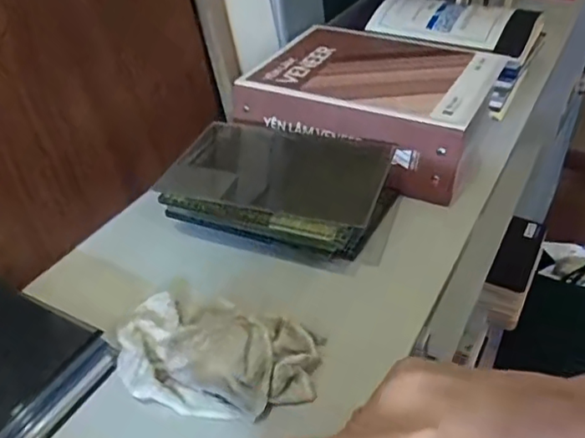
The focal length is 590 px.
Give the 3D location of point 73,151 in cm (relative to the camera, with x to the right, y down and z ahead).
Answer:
(-17.7, -5.4, 47.5)

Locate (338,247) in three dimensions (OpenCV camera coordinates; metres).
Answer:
(0.034, 0.021, 0.434)

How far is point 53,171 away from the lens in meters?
0.463

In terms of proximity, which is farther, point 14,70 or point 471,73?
point 471,73

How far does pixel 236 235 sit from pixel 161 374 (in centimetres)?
13.3

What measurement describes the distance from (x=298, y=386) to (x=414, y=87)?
31.9 cm

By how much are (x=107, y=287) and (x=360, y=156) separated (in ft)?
0.798

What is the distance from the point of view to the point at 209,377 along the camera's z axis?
0.353m

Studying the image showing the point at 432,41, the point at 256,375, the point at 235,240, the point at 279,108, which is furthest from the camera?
the point at 432,41

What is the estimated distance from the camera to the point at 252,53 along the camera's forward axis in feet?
2.296

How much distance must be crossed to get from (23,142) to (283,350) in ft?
0.824

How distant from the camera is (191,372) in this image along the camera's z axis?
14.07 inches

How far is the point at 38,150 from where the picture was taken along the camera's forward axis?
1.476 ft

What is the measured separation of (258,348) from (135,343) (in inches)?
3.61

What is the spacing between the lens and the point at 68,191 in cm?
47.6

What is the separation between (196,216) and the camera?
0.472 meters

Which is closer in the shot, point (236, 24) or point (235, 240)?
point (235, 240)

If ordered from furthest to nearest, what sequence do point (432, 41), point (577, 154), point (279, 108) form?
point (577, 154) → point (432, 41) → point (279, 108)

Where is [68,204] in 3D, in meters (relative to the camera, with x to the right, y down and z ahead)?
(-0.182, -0.012, 0.476)

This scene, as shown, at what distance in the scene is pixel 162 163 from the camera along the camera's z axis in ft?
1.808

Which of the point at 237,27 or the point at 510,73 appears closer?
the point at 510,73

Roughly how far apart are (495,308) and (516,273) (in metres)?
0.216

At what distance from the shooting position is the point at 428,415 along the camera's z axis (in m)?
0.162
